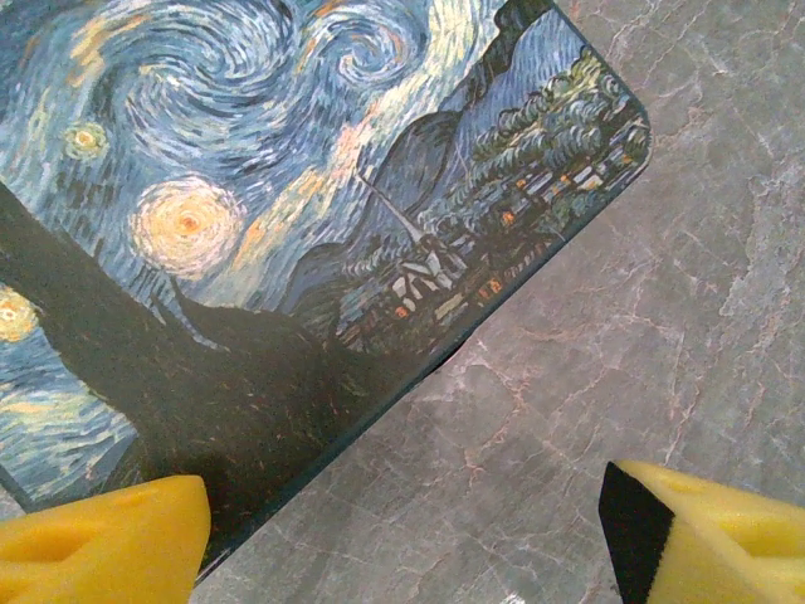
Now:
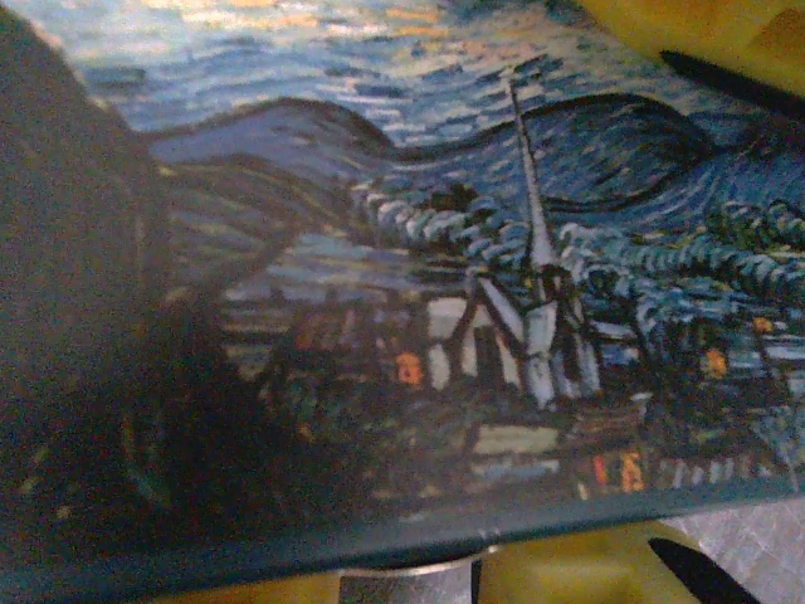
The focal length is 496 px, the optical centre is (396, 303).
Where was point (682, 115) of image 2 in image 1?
moved
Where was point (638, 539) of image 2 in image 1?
on the gripper
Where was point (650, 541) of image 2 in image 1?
on the gripper
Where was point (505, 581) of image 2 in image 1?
on the gripper
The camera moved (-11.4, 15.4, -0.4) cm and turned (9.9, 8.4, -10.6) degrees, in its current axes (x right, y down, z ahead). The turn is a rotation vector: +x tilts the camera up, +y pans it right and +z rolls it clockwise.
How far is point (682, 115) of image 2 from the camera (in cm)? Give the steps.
Match in image 1: it moved, so can't triangulate
Depth ≈ 6.5 cm
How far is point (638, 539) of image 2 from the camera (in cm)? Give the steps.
Match in image 1: it moves with the camera, so can't triangulate
Depth ≈ 6.3 cm
